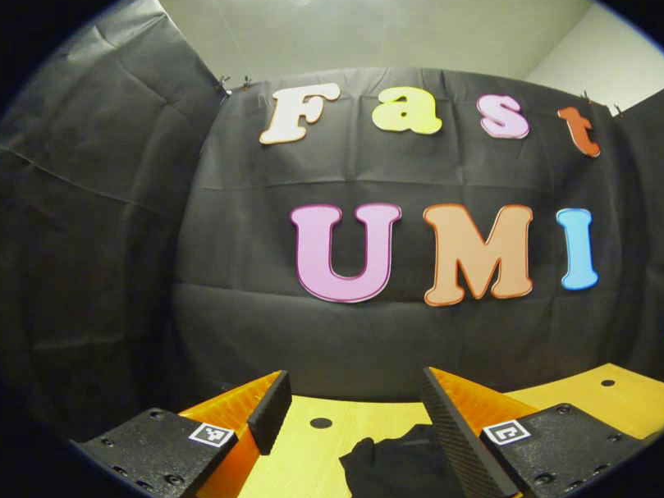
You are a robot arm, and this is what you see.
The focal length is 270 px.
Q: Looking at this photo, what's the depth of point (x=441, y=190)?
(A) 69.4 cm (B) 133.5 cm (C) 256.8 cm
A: (A) 69.4 cm
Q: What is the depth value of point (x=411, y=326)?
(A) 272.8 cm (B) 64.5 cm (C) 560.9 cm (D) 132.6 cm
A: (B) 64.5 cm
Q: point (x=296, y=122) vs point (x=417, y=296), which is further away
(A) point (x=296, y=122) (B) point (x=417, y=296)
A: (A) point (x=296, y=122)
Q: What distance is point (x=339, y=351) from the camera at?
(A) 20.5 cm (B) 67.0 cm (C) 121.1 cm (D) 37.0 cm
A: (B) 67.0 cm
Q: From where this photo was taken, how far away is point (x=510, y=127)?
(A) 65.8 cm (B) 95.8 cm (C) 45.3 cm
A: (A) 65.8 cm
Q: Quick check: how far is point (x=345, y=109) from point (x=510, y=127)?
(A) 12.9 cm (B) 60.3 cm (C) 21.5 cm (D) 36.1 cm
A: (B) 60.3 cm
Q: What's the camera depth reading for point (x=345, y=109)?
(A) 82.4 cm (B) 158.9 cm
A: (A) 82.4 cm
